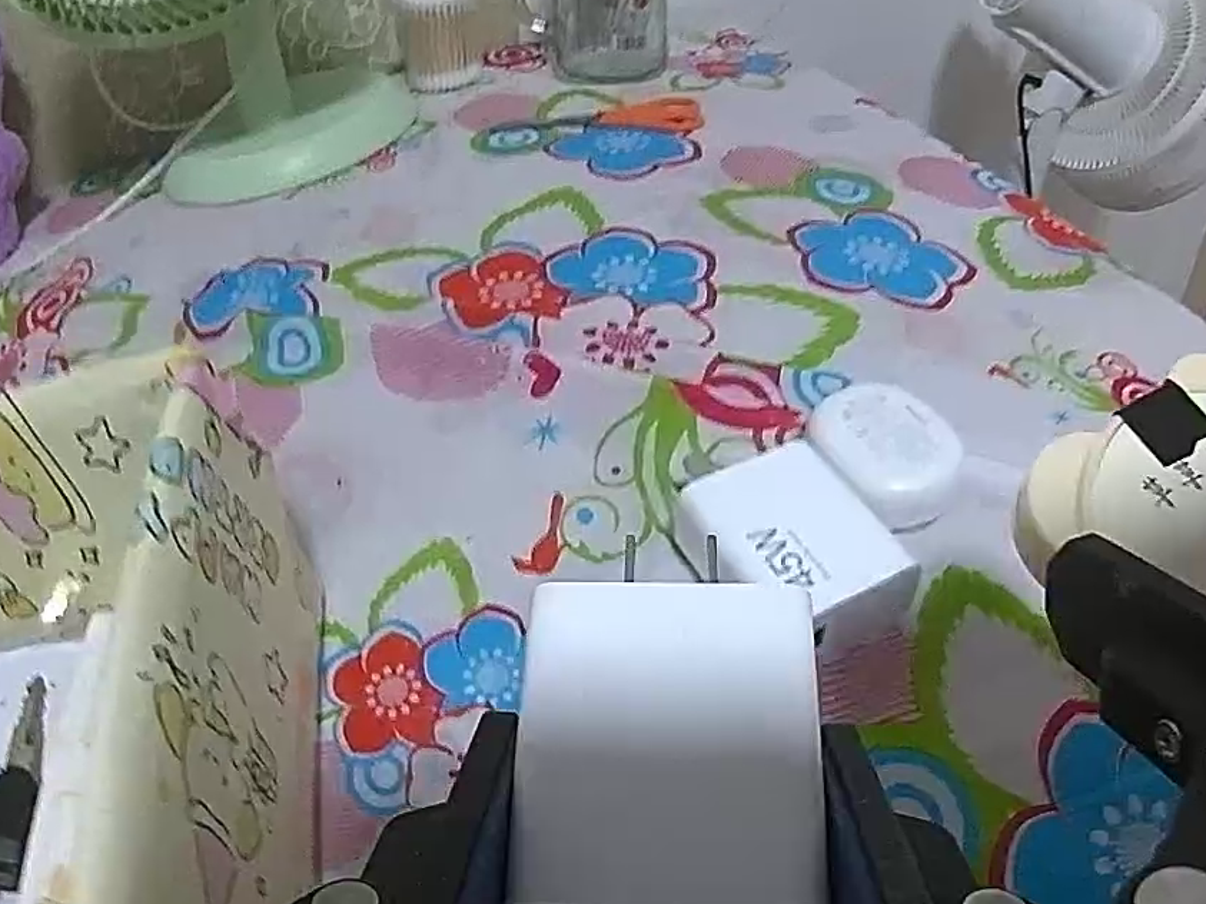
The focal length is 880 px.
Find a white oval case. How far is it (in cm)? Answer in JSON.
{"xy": [889, 451], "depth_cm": 26.2}
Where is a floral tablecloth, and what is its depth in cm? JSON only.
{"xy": [653, 286], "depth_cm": 36.0}
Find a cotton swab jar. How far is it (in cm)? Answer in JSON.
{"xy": [438, 32], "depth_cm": 51.6}
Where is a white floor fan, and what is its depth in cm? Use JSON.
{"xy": [1139, 65], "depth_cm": 63.3}
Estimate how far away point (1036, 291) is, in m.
0.359
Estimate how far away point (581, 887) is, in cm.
9.1
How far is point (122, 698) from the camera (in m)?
0.120
